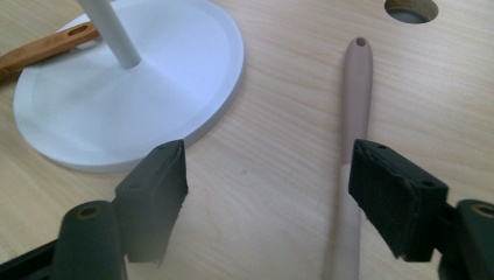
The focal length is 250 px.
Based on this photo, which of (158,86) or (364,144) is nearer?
(364,144)

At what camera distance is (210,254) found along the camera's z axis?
15.6 centimetres

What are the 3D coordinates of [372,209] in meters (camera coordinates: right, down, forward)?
(0.043, 0.024, 0.086)

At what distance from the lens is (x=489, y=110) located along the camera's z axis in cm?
18.8

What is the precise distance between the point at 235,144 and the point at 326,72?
0.104 m

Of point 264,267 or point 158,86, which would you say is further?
point 158,86

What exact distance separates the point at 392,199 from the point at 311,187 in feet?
0.317

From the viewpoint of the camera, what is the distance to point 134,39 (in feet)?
0.807

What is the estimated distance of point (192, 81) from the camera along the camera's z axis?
21.3 cm

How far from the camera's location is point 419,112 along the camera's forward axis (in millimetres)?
192

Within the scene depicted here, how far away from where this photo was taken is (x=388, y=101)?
199 millimetres

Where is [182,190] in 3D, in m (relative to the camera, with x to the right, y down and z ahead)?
(-0.024, 0.019, 0.093)

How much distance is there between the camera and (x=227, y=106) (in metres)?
0.204

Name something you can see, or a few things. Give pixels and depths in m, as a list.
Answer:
- wooden handle (41, 49): 0.234 m
- pinkish handle (354, 100): 0.183 m

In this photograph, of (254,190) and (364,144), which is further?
(254,190)

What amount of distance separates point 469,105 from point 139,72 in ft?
0.883

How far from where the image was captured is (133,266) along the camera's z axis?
0.511ft

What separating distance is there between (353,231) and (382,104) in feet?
0.348
